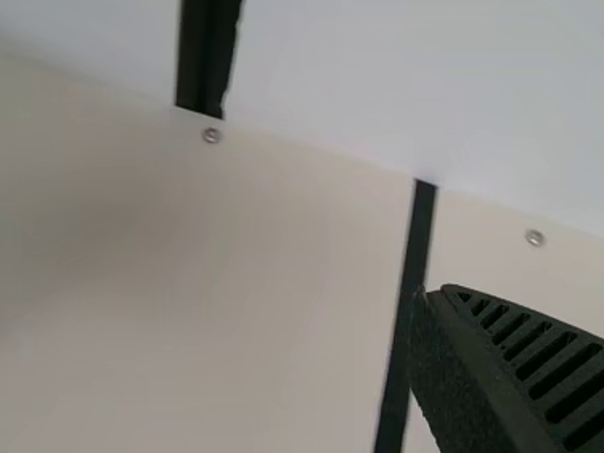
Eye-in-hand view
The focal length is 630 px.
How far away from the viewer does the surface at (524, 24) sit in inches?
14.9
How far away from the viewer does the surface at (145, 344) sit in inches?
15.0
From the camera's point of view, is the surface at (412, 48) or the surface at (407, 145) farther away?
surface at (407, 145)
Please tell me the depth of the surface at (421, 73) as seen from the camera. Report lengths in inches.
16.5
I want to know how far the surface at (74, 187) is from the camera. Report lengths in inches.
16.9
How far is the surface at (106, 121) from me, looking through this camera in inches?
18.3
